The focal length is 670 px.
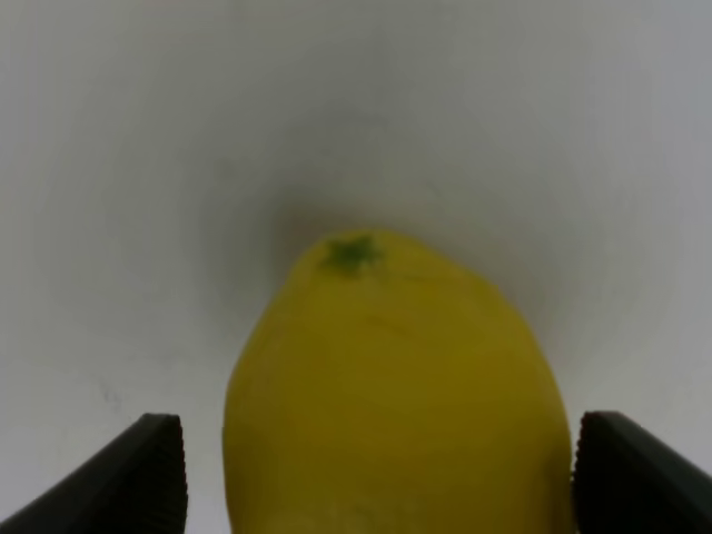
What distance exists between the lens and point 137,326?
0.145 metres

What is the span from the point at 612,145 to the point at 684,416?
0.064 meters

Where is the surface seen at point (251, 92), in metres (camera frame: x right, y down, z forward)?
(-0.019, -0.031, 0.125)

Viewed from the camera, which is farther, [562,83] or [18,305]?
[18,305]

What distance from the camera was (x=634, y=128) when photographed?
12.4 cm

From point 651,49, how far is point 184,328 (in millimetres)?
105

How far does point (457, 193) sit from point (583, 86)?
0.095 feet

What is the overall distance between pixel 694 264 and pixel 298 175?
0.079m

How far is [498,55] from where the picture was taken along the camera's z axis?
0.120 metres

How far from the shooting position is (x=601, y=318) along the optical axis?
0.140 m

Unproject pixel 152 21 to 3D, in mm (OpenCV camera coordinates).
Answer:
(-36, -43, 121)

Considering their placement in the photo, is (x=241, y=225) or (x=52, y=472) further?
(x=52, y=472)

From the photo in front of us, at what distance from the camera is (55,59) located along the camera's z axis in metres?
0.124

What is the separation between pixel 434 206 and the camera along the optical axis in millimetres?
132

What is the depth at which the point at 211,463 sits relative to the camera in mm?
159

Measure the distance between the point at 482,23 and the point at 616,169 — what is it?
0.037 metres

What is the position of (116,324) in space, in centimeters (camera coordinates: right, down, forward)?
(-5.1, 1.3, 14.5)

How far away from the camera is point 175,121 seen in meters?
0.127

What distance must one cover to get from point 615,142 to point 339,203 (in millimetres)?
52

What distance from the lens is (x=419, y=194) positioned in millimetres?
131
